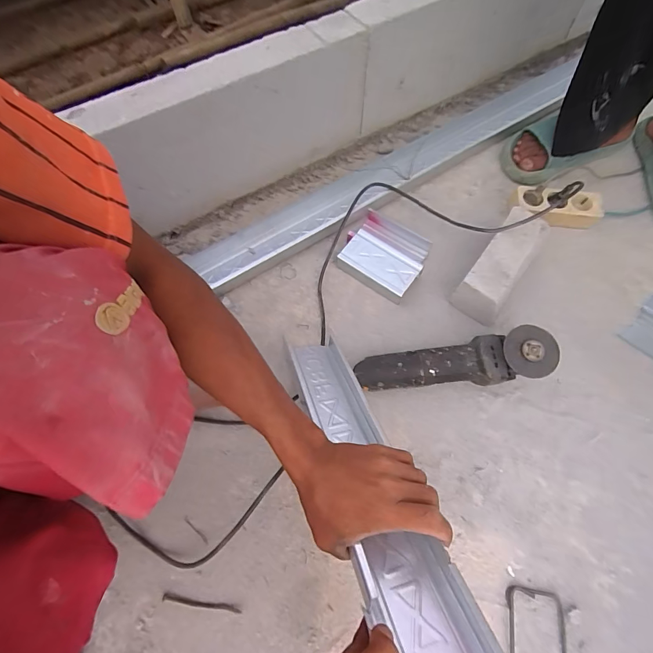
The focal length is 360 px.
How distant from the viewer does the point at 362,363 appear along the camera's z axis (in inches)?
20.73

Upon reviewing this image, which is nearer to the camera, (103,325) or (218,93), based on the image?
(103,325)

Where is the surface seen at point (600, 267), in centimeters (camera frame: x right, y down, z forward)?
(50.1, -10.9, 66.4)

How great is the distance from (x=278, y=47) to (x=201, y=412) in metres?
0.563

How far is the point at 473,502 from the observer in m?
0.503

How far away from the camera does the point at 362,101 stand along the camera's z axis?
2.260 ft

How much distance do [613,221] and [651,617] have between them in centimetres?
65.1

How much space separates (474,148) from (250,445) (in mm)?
728

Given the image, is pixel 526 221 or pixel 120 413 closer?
pixel 120 413

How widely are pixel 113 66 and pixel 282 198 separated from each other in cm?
160.0

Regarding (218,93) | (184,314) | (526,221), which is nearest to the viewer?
(184,314)

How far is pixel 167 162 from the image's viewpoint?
21.81 inches

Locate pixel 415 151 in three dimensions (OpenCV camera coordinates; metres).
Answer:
(0.181, -0.357, 0.739)

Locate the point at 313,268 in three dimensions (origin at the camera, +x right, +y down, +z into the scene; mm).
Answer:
(-24, -104, 656)

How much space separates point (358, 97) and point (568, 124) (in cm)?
38.5

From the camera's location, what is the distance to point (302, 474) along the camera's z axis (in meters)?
0.324

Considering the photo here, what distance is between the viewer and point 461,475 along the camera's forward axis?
517mm

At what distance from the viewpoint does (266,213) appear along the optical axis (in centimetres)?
71.9

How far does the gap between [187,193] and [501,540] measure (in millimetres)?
706

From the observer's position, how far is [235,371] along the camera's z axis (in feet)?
1.070

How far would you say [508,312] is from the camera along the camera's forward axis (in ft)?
2.064

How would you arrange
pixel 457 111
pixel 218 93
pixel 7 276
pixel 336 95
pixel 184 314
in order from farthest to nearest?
1. pixel 457 111
2. pixel 336 95
3. pixel 218 93
4. pixel 184 314
5. pixel 7 276

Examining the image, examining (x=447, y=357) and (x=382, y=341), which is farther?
(x=382, y=341)
